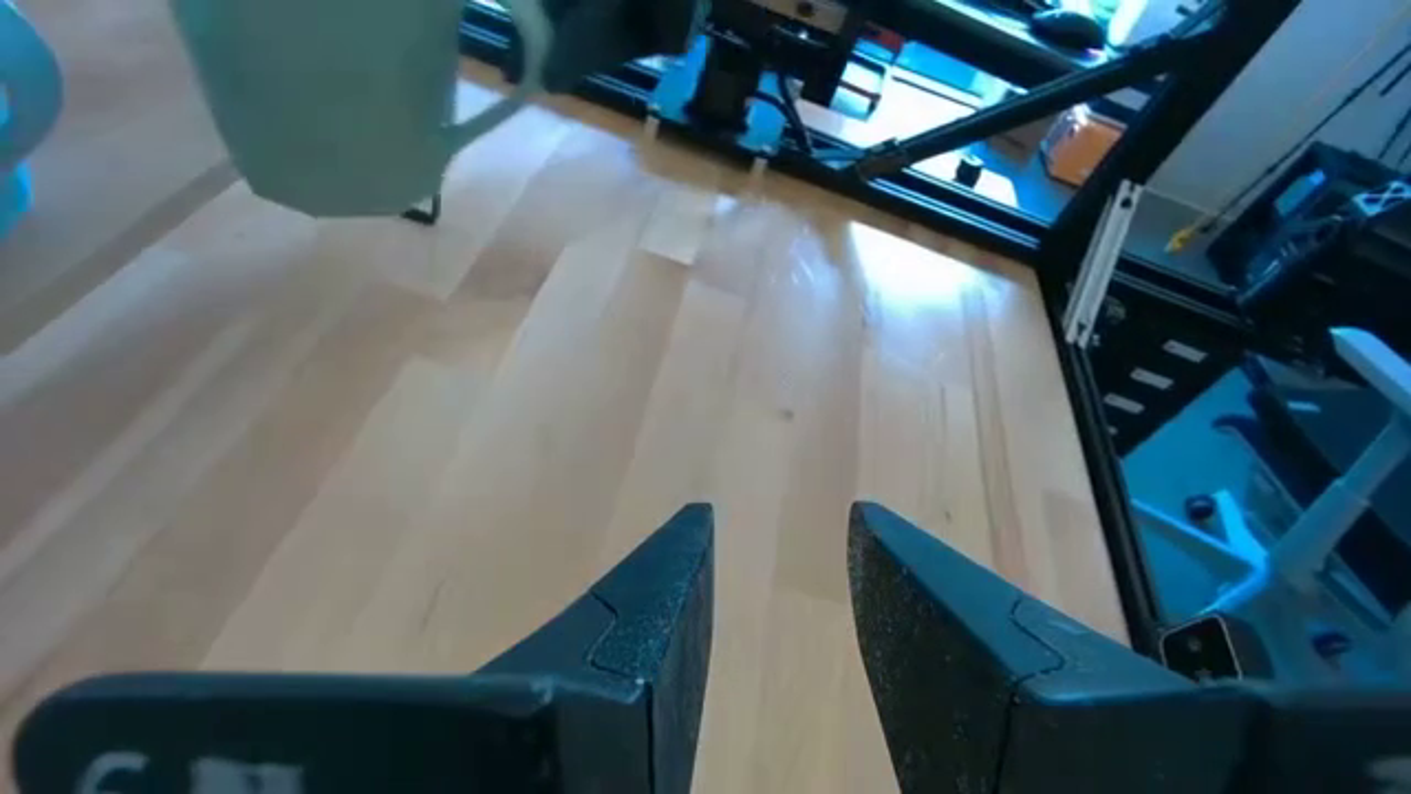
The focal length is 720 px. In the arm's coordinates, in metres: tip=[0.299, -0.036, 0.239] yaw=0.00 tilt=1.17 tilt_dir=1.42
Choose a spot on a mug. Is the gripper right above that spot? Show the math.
Mug: pixel (325, 73)
Where the gripper would land: below the picture
Error right in the picture: about -0.122 m
Error up in the picture: about 0.152 m
Picture right, in the arm's axes = (cos(yaw), sin(yaw)) = (cos(0.00), sin(0.00)) = (1.000, 0.000)
Picture up, in the arm's axes = (-sin(yaw), cos(yaw)) = (0.000, 1.000)
Move = error right * picture right + error up * picture up = -0.122 * (1.000, 0.000) + 0.152 * (0.000, 1.000) = (-0.122, 0.152) m
New position = tip + move = (0.299, -0.036) + (-0.122, 0.152) = (0.177, 0.116) m
Distance to move = sqrt((-0.122)^2 + 0.152^2) = 0.195 m
Lined up (within 0.02 m)? 0.195 >= 0.02, so no
